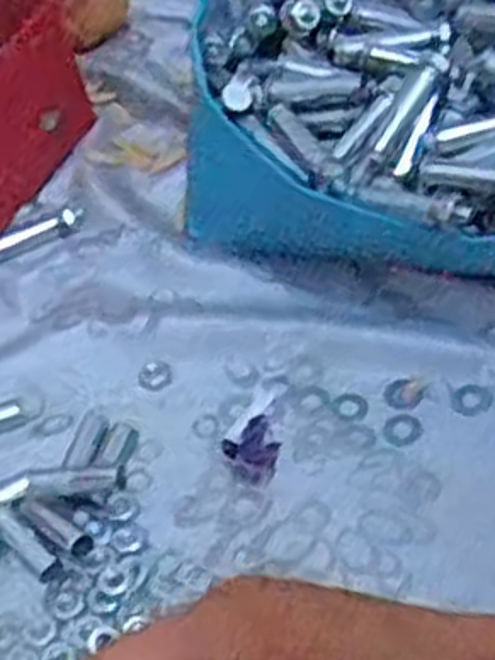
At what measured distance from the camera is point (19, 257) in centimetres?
58.4

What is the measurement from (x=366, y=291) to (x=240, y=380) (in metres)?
0.07

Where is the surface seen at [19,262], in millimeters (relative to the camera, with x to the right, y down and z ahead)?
(-113, -33, 581)

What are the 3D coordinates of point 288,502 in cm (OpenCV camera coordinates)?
(1.7, 7.0, 46.3)

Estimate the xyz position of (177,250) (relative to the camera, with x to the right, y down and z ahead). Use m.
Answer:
(-0.034, -0.039, 0.568)

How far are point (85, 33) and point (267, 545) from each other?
37.2 centimetres

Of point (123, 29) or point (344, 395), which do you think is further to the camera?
point (123, 29)

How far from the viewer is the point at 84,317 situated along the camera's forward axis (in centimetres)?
54.3

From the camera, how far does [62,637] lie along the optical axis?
43.1 centimetres

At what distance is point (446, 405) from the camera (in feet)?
1.59

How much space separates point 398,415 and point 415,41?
0.514 feet

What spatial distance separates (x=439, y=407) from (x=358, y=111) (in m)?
0.13

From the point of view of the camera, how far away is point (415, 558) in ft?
1.45

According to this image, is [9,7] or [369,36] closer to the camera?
[369,36]

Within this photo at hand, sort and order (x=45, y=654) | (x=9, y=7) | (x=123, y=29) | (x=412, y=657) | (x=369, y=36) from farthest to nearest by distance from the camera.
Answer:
(x=123, y=29) → (x=9, y=7) → (x=369, y=36) → (x=45, y=654) → (x=412, y=657)

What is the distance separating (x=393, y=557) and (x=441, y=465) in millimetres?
48

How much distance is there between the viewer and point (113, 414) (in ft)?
1.64

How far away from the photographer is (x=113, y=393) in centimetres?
51.0

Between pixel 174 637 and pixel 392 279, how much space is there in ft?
0.92

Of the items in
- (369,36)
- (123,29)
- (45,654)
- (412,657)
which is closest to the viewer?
(412,657)

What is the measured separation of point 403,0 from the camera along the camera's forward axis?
19.63 inches

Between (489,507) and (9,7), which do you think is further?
(9,7)

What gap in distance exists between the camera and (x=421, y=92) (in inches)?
18.07
